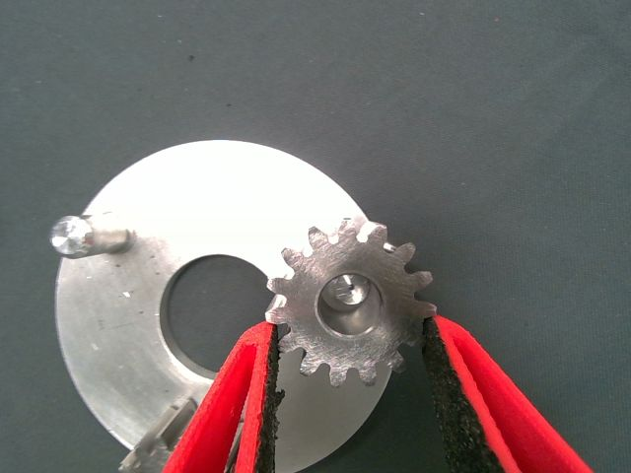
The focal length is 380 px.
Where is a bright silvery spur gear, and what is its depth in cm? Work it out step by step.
Location: (336, 330)
Endpoints: (304, 373), (386, 235)
Span in pixels = √((386 - 304)² + (373 - 235)²) = 161 px
Actual span ≈ 3.8 cm
Distance = focal length · actual span / span in pixels = 380 · 3.8 / 161 = 9.0 cm
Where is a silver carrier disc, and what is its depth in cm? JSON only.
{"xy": [200, 199], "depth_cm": 14.4}
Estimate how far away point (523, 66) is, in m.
0.140
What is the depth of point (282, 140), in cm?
14.7
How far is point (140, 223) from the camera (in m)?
0.146
